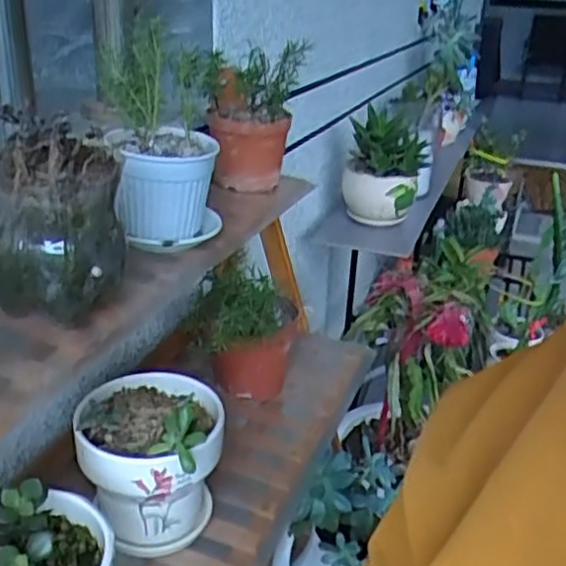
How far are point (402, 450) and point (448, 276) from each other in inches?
13.08

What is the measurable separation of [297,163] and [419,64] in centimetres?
104.0

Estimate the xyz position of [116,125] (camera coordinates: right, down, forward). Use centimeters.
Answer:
(-15.7, -14.9, 64.9)

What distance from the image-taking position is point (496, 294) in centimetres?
209.0

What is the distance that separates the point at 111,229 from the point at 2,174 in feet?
0.26

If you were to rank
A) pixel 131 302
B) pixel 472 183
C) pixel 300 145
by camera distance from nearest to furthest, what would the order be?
pixel 131 302, pixel 300 145, pixel 472 183

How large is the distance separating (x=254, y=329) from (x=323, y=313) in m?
0.98

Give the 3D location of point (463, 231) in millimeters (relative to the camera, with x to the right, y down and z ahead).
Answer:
(413, -119, 1582)

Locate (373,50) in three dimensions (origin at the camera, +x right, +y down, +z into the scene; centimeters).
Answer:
(21.8, -55.9, 166.9)

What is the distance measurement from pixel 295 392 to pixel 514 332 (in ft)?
3.33

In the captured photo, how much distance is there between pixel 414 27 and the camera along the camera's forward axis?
6.695 ft

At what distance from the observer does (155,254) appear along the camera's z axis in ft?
2.05

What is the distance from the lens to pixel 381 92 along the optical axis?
1771mm

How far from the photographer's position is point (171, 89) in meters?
0.67

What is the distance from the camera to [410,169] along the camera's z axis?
50.30 inches

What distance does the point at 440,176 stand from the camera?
159.9 centimetres

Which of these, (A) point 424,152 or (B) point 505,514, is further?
(A) point 424,152

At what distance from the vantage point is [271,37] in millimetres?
1041

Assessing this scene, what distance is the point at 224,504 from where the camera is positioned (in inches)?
26.26

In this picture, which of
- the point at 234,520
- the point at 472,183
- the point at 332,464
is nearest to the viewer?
the point at 234,520

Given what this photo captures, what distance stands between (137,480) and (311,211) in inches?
35.22

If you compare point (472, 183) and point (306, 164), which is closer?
point (306, 164)

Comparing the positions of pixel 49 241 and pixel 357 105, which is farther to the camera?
pixel 357 105
